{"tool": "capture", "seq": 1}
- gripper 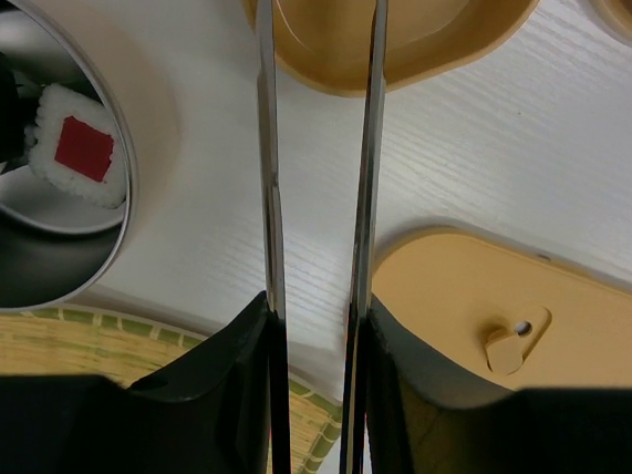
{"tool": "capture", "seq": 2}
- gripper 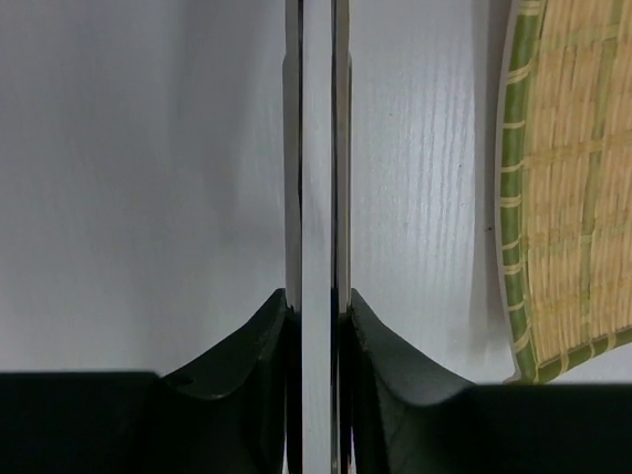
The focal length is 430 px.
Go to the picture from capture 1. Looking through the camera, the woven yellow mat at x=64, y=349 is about 23.4 centimeters away.
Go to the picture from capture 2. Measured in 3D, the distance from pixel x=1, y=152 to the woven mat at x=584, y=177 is 22.0 centimeters.
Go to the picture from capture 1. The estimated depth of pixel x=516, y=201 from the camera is 20.8 centimeters.
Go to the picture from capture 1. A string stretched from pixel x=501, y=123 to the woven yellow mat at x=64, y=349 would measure 25.2 centimeters.
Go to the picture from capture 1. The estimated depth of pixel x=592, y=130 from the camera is 19.5 centimeters.
